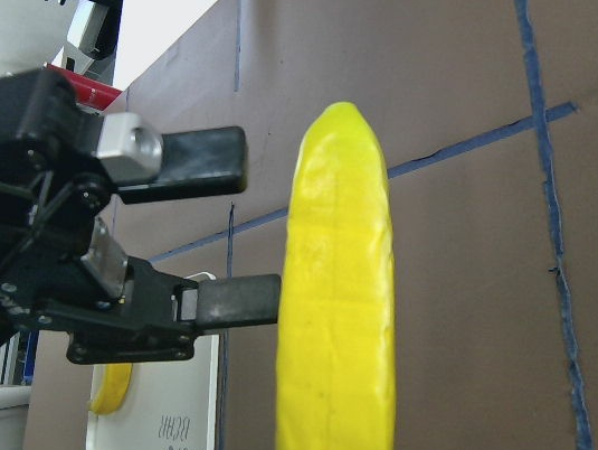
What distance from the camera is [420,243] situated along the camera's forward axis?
442 millimetres

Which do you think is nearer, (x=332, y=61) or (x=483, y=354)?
(x=483, y=354)

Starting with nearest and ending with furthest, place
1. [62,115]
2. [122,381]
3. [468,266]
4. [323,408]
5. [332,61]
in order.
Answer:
1. [323,408]
2. [62,115]
3. [468,266]
4. [332,61]
5. [122,381]

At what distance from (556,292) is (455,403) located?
11.1 centimetres

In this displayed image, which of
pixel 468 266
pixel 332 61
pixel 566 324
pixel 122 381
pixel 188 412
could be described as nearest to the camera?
pixel 566 324

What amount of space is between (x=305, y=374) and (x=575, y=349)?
27.9 cm

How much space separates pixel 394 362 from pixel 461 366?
296 mm

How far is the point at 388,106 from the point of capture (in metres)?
0.502

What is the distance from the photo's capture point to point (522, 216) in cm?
38.0

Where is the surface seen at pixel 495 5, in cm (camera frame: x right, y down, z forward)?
(16.3, -18.2, 43.3)

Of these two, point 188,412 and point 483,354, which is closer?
point 483,354

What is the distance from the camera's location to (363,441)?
115 millimetres

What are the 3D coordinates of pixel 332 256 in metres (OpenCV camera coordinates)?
(0.008, 0.008, 0.129)

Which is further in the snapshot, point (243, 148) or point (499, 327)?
point (499, 327)

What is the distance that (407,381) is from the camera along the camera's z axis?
1.392 feet

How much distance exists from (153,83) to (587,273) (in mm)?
844

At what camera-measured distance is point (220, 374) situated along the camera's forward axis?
0.623m

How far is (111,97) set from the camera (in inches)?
49.34

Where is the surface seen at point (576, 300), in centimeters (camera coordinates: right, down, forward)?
(18.1, 4.9, 34.1)

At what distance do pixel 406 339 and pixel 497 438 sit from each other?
0.334ft

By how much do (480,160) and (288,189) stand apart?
0.777ft

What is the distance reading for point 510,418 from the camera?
1.171 ft

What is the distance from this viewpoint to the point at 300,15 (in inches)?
25.49
